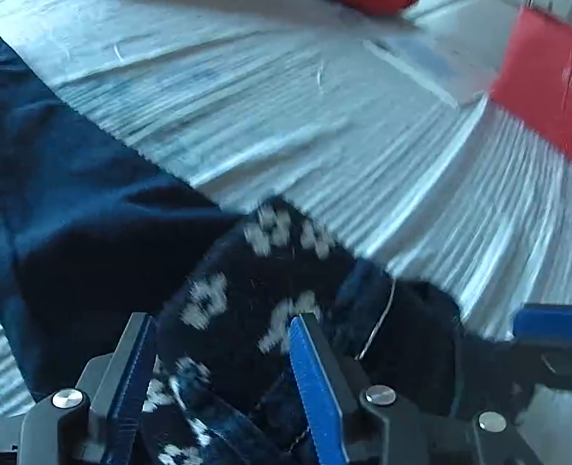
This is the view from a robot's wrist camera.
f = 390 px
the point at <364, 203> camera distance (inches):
12.2
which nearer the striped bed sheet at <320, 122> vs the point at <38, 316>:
point at <38, 316>
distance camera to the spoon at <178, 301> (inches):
not in frame
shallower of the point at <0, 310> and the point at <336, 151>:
point at <0, 310>
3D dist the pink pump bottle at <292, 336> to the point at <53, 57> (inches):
pink pump bottle not visible
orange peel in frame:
no
